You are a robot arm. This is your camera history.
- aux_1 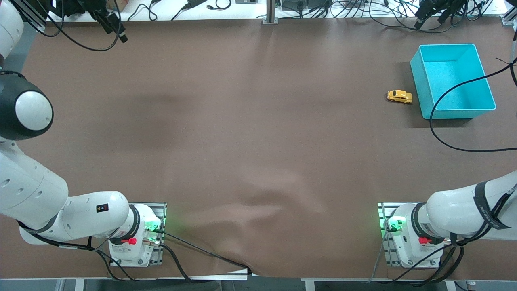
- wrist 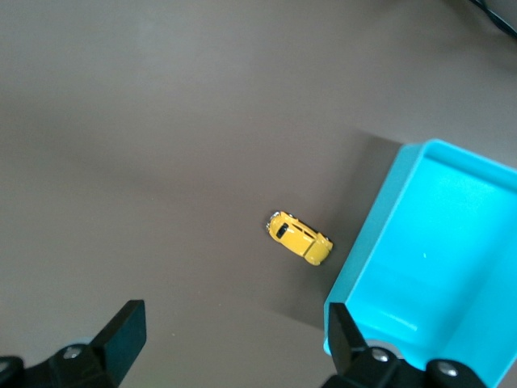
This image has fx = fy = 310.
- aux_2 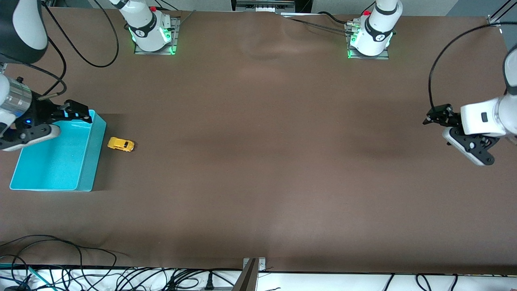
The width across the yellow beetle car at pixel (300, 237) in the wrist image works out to 1.8 in.
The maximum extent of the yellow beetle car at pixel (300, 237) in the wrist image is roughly 4.3 in.
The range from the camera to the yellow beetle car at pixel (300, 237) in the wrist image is 18.7 in.
